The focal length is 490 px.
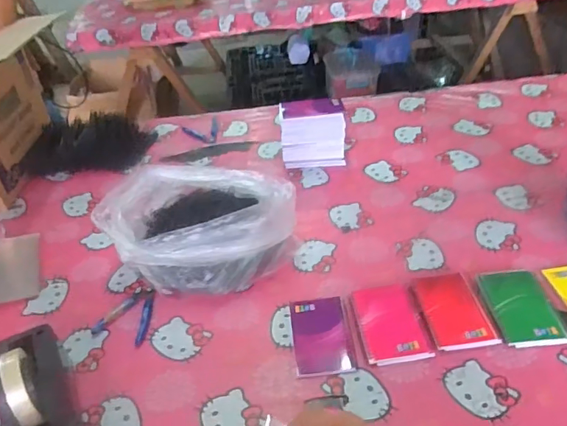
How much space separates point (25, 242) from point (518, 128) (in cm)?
123.2

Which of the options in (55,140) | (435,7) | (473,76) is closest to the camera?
(55,140)

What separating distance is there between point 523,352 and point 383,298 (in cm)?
20.7

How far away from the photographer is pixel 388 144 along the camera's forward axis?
114.6 centimetres

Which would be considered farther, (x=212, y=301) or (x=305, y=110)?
(x=305, y=110)

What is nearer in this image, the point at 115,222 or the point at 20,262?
the point at 115,222

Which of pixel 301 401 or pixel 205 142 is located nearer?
pixel 301 401

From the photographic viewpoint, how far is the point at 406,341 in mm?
704

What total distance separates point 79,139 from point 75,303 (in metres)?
0.482

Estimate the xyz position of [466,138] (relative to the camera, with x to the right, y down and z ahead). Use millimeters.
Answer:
(428, -173, 1152)

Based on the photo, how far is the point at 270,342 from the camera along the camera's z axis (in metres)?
0.730

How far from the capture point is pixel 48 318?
0.807 meters

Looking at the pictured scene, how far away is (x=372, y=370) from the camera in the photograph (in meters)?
0.680

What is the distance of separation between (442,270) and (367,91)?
5.800 feet

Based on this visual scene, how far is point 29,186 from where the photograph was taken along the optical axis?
1.124m

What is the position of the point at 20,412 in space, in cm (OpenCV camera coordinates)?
(-30.1, 22.8, 56.4)

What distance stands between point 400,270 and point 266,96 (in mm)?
2189

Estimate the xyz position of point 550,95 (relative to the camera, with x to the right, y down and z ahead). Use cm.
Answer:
(69.5, -30.6, 128.4)

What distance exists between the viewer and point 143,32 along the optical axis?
2196 millimetres

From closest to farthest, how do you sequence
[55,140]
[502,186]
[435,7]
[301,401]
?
[301,401] → [502,186] → [55,140] → [435,7]

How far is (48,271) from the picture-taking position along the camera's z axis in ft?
2.957

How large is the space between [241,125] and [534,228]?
732 millimetres

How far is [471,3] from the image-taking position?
87.45 inches
